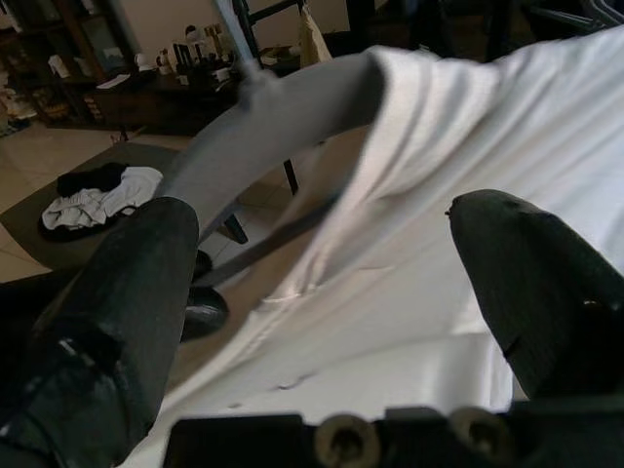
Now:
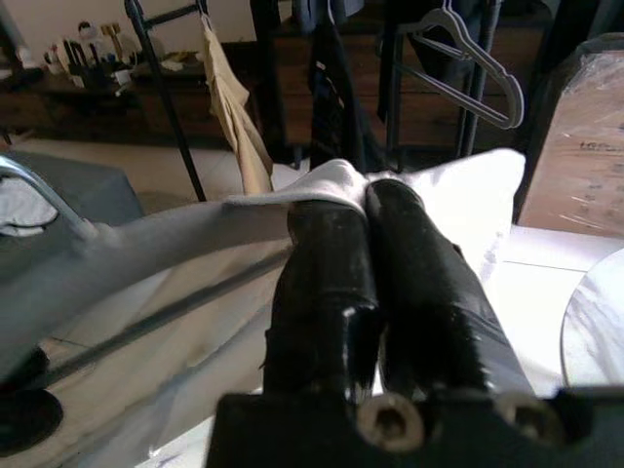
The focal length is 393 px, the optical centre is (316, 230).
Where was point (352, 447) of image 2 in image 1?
on the gripper
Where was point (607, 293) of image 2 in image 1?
out of view
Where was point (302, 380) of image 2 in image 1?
on the gripper
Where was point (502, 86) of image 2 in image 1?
out of view
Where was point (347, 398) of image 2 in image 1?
on the gripper
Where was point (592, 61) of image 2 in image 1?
out of view
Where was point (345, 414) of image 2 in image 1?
on the gripper
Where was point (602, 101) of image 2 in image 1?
out of view
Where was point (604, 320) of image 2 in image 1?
out of view
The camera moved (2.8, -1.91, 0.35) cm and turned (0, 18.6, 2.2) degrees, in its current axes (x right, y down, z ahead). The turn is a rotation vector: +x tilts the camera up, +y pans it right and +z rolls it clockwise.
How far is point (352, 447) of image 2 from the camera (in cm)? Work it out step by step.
Same point in image 1: it moves with the camera, so can't triangulate
Depth ≈ 6.4 cm
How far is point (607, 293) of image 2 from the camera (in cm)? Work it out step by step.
Same point in image 1: out of view, so can't triangulate
Depth ≈ 49.5 cm
